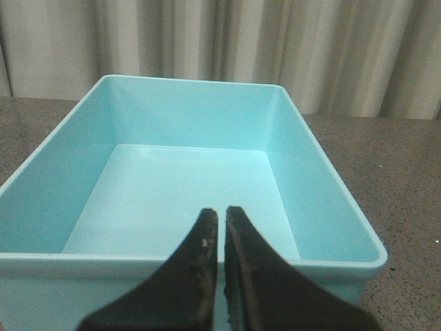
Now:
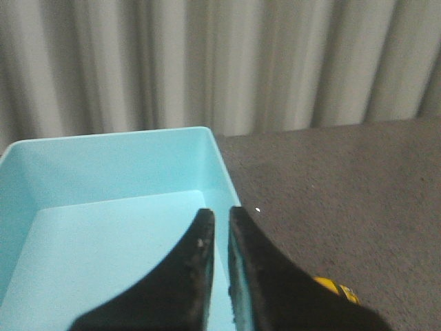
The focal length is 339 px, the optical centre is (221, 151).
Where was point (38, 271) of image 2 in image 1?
[116, 190]
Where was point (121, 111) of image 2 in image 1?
[195, 74]
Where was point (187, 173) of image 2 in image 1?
[255, 131]
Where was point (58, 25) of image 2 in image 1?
out of view
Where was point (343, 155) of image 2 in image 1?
[413, 144]
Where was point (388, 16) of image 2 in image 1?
out of view
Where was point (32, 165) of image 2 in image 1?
[119, 101]
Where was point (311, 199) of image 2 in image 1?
[377, 176]
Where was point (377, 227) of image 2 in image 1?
out of view
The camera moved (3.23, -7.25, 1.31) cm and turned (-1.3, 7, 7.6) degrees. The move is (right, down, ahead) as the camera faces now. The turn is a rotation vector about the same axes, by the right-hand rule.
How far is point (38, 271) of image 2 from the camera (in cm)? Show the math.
In image 1: (116, 190)
Lens distortion: small
Without the rotation = (116, 190) rotated by (1.3, -7, -7.6) degrees = (75, 201)
Parallax in y = 201 - 271 = -70 px
Pixels from centre = 201 - 151 = 50 px
Depth = (focal length × move down - pixels from centre × move ahead) / parallax = (339 × (-7.25) - 50 × 1.31) / (-70) = (-2457.75 - 65.5) / (-70) = -2523.25 / (-70) = 36.0 cm
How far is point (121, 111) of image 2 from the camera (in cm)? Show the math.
In image 1: (195, 74)
Lens distortion: small
Without the rotation = (195, 74) rotated by (1.3, -7, -7.6) degrees = (142, 71)
Parallax in y = 71 - 111 = -40 px
Pixels from centre = 71 - 151 = -80 px
Depth = (focal length × move down - pixels from centre × move ahead) / parallax = (339 × (-7.25) - (-80) × 1.31) / (-40) = (-2457.75 - (-104.8)) / (-40) = -2352.95 / (-40) = 58.8 cm
